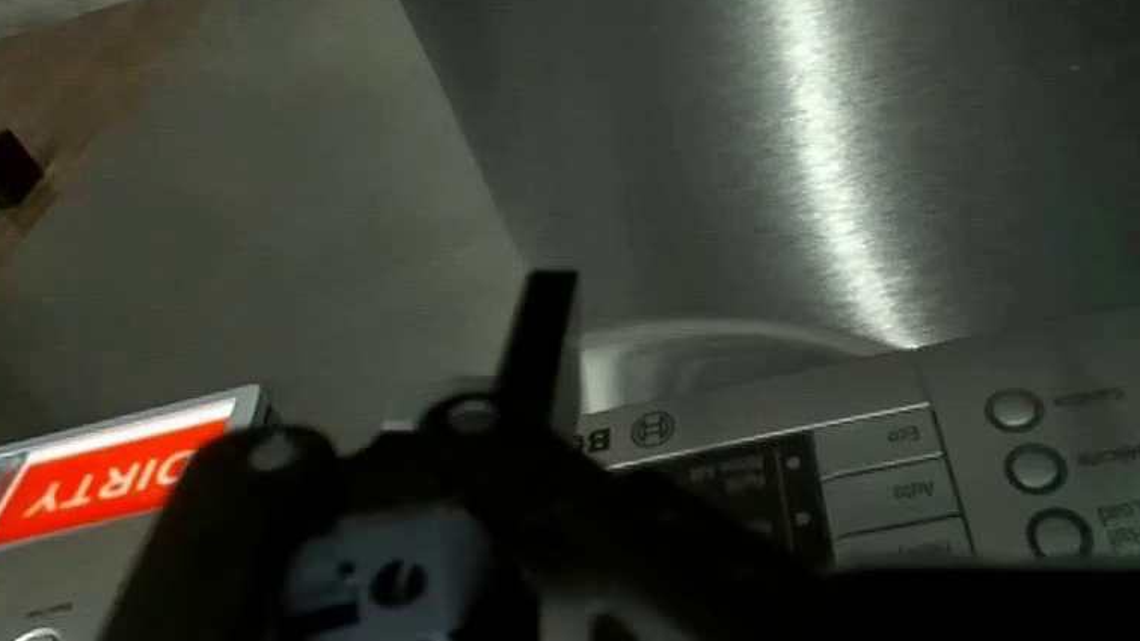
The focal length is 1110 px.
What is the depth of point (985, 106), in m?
0.392
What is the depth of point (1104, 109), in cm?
37.1
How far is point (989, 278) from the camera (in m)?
0.320
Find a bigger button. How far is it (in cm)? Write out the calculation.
Position in the image: (902, 493)
Edge pixels: (826, 509), (950, 485)
Size in the image = √((950 - 826)² + (509 - 485)²) = 126 px
Physical size ≈ 2.9 cm
Depth = focal length × physical size / size in the image = 1110 × 2.9 / 126 = 25.5 cm
